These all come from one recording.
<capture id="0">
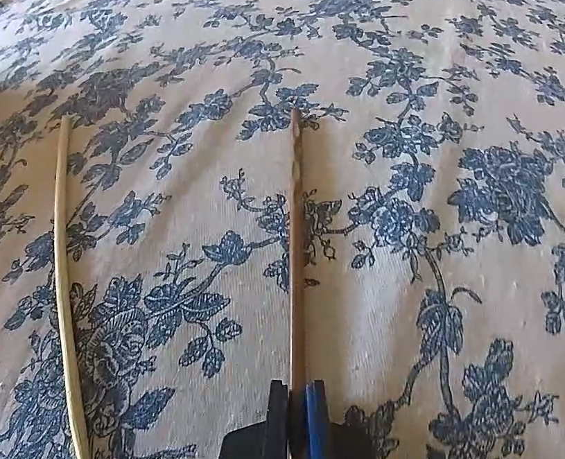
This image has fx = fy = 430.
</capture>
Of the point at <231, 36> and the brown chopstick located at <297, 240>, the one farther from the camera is the point at <231, 36>.
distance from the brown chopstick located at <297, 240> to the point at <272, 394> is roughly 0.064 metres
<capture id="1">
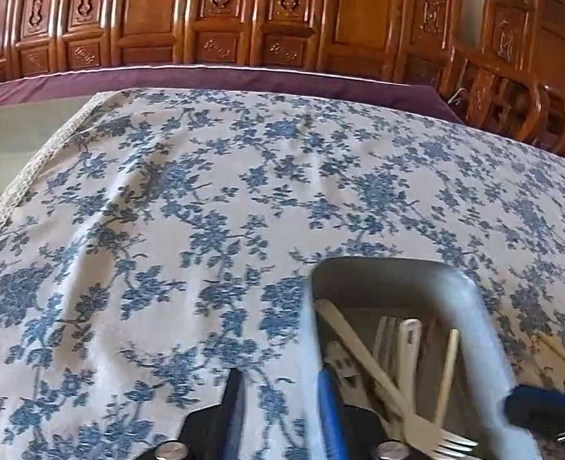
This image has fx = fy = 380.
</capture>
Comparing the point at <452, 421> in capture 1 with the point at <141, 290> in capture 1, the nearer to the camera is the point at <452, 421> in capture 1.
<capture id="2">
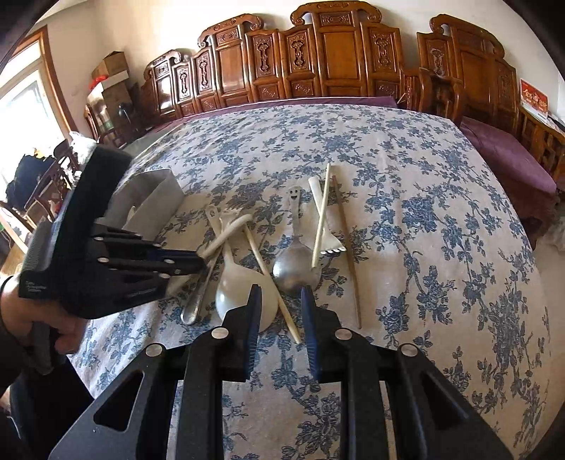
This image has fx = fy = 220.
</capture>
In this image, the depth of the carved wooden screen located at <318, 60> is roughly 0.917 metres.
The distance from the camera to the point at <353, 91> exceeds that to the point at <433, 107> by 0.477 metres.
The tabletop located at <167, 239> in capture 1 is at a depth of 0.325 metres.
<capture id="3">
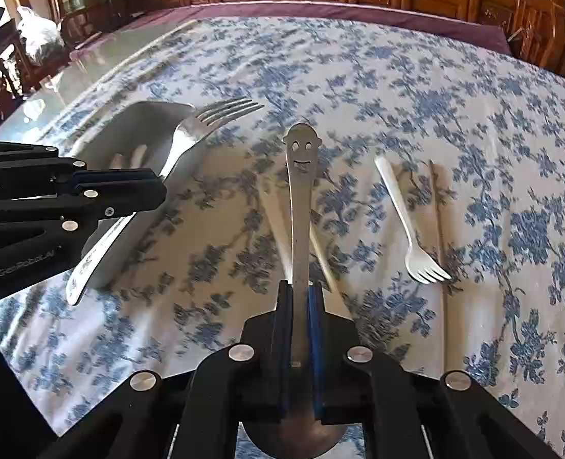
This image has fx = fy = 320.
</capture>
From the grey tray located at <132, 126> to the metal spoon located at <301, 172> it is 0.303 metres.
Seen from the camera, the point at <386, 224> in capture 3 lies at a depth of 0.258 metres.
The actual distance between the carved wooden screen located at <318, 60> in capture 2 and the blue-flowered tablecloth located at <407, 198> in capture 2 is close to 1.173 metres.
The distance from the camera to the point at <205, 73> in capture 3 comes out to 0.476 metres.
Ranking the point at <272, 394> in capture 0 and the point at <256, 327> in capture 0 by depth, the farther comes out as the point at <256, 327> in capture 0.
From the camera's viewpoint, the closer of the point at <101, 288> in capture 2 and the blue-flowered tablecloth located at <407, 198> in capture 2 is the point at <101, 288> in capture 2.
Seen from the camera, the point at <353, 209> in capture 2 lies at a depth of 0.248 metres.
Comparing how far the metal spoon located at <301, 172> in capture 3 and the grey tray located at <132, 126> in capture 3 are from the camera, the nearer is the metal spoon.
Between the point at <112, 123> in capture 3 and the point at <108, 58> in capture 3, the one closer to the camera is the point at <112, 123> in capture 3.
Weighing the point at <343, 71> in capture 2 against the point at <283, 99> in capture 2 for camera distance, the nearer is the point at <343, 71> in capture 2.
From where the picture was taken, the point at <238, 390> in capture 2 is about 0.140 metres away.
